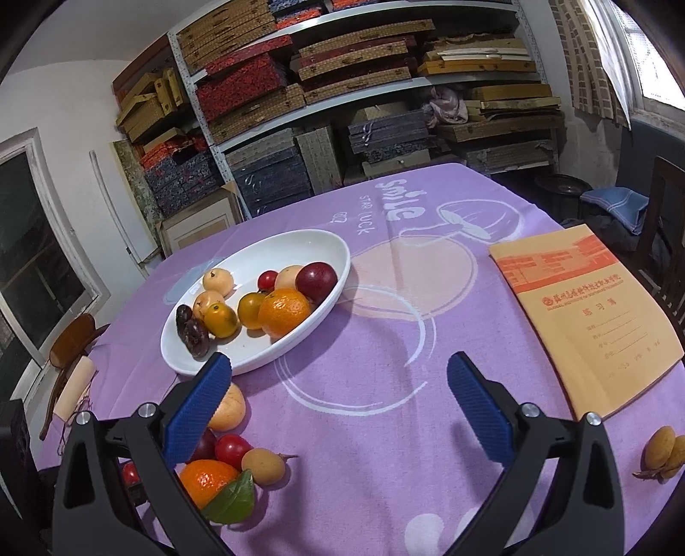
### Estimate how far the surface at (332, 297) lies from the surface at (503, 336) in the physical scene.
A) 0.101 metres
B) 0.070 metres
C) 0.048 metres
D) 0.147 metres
D

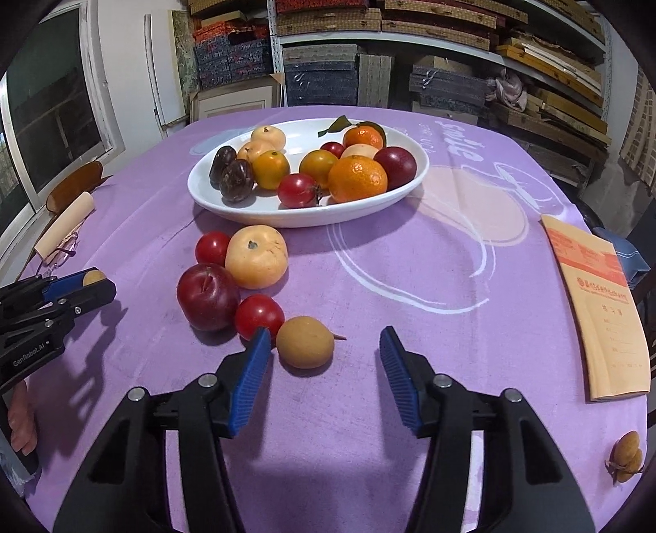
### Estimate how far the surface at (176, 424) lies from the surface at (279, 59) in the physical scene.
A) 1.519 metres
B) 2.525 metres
A

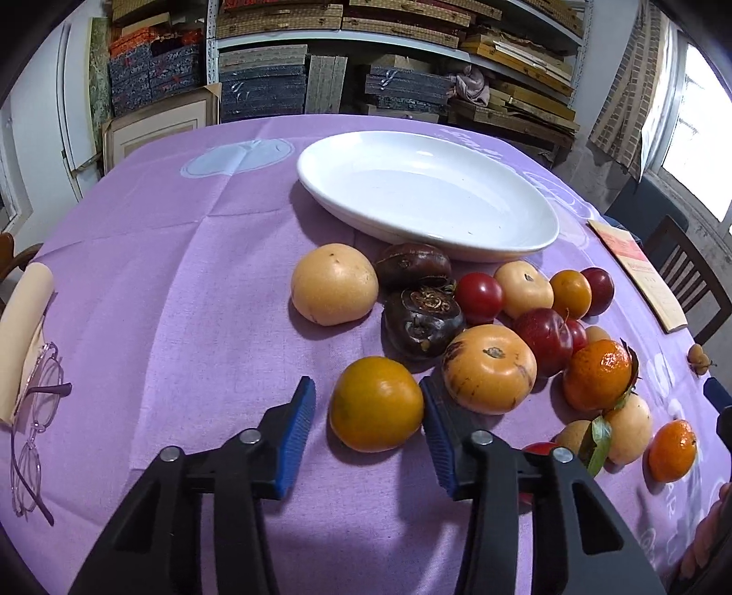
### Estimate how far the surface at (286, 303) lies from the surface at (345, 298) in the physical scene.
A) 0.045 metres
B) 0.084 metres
A

